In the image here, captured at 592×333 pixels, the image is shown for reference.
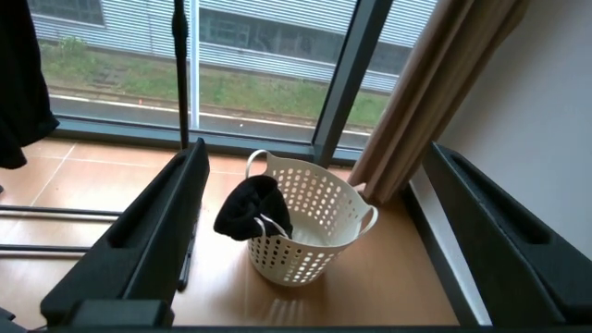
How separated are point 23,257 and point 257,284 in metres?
0.741

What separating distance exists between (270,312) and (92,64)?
1.212 m

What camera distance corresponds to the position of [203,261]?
1.050m

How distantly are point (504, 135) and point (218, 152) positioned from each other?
3.855 feet

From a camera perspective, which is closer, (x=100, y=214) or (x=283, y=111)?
(x=100, y=214)

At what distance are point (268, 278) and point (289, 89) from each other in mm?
916

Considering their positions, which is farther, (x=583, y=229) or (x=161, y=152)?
(x=161, y=152)

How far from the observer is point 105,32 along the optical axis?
115.6cm

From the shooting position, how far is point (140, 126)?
1397mm

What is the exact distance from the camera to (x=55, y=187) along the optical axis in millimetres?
1106

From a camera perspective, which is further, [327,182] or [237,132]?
[237,132]

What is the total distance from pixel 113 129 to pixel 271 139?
0.758 m

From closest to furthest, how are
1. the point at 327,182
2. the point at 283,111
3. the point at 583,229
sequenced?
the point at 583,229 < the point at 327,182 < the point at 283,111

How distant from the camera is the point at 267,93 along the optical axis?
1506 millimetres

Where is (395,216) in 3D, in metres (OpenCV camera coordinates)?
(0.471, 0.230, 1.395)

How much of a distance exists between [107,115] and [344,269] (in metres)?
1.264

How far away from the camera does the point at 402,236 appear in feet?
4.330

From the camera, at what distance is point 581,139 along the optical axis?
0.803 metres

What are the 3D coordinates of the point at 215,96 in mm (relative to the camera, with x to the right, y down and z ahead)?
(-384, -347, 1460)

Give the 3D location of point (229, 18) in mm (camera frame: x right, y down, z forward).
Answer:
(-266, -612, 1220)

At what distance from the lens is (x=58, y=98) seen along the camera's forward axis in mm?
1301

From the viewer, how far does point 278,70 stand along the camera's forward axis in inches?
56.11

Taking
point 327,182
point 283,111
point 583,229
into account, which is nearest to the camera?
point 583,229
